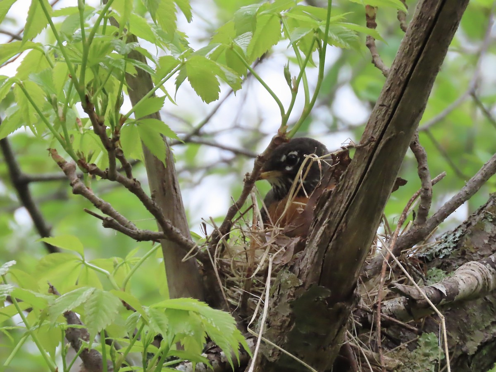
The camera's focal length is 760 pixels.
| width across the bare branch near 472,80 (millimeters) | 9 |
| depth at the tree trunk near 168,198 (millimeters) | 547 |
| the bare branch near 472,80 vs the thin twig near 423,180 farther | bare branch |
